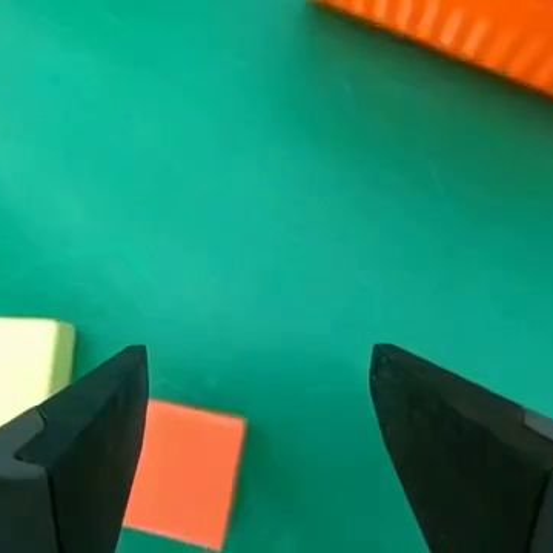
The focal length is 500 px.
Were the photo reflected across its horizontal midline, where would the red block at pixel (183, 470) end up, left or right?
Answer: left
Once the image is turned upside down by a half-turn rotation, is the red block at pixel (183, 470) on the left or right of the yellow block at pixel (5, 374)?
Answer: left
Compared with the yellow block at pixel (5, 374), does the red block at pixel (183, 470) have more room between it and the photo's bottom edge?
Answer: no
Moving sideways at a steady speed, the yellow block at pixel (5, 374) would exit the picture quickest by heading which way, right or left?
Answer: left
